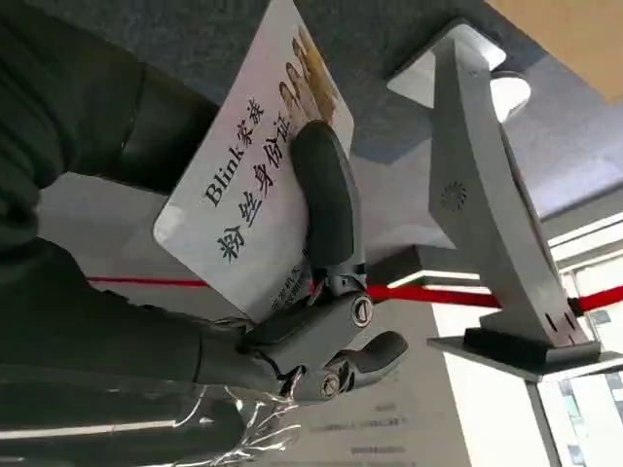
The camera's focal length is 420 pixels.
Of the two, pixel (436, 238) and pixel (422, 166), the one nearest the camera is pixel (422, 166).
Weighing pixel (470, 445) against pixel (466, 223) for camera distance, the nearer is pixel (466, 223).
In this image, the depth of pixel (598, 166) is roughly 2.44m.
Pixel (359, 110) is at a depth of 1.60m.
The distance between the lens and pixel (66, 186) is 1.77m.
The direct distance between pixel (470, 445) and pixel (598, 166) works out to 1.88m.
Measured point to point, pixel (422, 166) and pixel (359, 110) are 0.62m apart.
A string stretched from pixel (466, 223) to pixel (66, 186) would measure 1.57m.
